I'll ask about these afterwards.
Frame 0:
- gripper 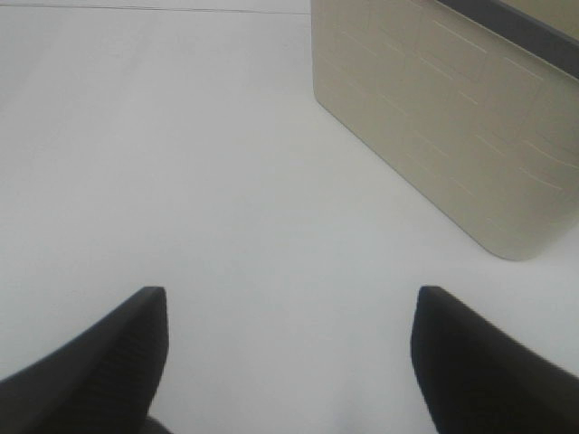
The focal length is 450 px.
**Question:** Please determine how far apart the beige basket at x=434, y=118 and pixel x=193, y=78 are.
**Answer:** 33.3 centimeters

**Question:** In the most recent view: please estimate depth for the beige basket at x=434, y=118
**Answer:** 38.2 centimeters

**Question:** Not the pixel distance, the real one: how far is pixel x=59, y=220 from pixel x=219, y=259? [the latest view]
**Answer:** 16.6 centimeters

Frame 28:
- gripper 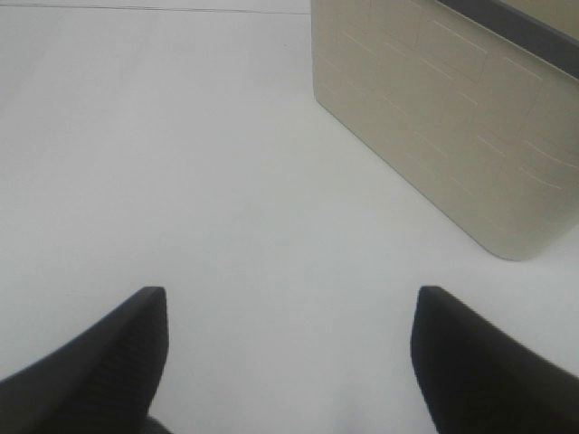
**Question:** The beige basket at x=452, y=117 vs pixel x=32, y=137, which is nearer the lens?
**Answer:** the beige basket at x=452, y=117

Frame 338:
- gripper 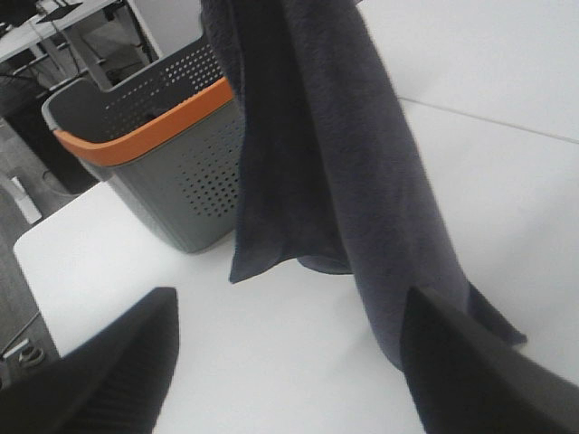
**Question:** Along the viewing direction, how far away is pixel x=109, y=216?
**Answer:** 76.3 centimeters

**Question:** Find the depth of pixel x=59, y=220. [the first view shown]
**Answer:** 44.2 centimeters

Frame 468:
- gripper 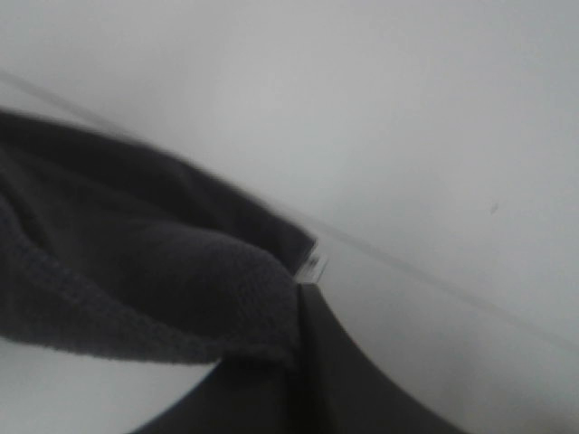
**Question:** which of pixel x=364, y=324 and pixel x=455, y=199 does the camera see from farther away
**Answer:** pixel x=455, y=199

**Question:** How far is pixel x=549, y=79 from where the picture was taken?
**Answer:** 52.1 centimeters

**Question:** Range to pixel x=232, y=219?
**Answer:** 36.4 centimeters

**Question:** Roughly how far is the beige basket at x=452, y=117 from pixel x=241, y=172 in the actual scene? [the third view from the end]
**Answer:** 21.9 centimeters

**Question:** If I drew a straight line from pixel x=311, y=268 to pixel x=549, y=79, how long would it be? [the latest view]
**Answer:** 37.4 centimeters

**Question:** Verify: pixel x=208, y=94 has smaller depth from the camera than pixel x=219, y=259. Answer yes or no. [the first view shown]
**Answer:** no

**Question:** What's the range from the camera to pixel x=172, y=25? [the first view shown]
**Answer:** 66.9 centimeters

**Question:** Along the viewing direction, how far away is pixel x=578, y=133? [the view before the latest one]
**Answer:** 55.3 centimeters

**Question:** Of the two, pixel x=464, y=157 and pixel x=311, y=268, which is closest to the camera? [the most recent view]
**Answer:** pixel x=311, y=268

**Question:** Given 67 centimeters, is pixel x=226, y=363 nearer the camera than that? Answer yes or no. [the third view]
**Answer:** yes

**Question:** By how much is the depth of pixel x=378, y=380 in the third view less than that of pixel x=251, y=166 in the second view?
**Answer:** 7.3 centimeters

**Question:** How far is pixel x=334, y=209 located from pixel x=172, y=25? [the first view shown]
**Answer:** 40.9 centimeters

